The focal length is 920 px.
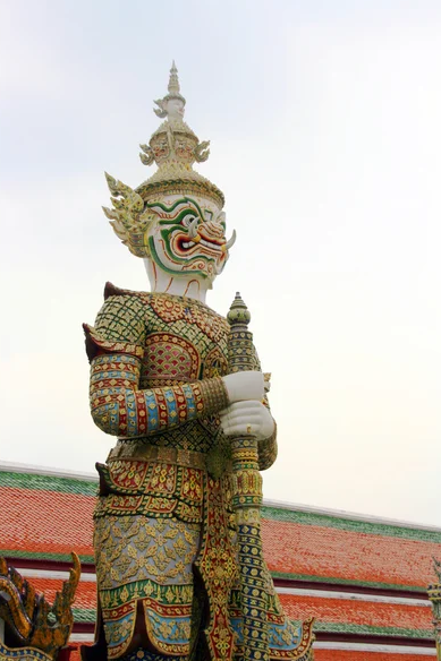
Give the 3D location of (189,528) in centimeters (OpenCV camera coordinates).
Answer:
(-16, 102, 477)

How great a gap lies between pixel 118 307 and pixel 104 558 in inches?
52.8

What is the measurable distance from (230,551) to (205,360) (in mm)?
1050

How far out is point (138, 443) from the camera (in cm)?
493

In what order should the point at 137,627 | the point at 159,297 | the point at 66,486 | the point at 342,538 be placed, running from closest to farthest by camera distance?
the point at 137,627, the point at 159,297, the point at 66,486, the point at 342,538

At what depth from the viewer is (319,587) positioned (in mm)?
10893

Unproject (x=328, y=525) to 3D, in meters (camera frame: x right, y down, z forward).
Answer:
(1.45, 2.64, 12.45)

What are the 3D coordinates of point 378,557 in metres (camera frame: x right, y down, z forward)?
(2.12, 3.06, 12.41)

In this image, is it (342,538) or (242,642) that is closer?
(242,642)

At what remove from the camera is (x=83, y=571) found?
862cm

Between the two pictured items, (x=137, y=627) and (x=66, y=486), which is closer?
(x=137, y=627)

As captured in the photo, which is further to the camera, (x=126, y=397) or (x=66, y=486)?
(x=66, y=486)

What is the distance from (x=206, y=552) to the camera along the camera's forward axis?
4.79 meters

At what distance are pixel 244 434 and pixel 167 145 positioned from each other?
1.98 meters

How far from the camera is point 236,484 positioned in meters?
4.73

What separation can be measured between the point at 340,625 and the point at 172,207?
6806 millimetres

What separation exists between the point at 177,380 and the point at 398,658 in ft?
23.7

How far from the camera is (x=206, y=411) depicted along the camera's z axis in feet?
15.7

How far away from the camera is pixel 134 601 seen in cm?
450

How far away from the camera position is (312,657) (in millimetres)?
5165

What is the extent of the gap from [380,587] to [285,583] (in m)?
1.64

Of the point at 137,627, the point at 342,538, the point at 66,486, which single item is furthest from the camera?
the point at 342,538

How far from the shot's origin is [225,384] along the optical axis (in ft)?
15.9
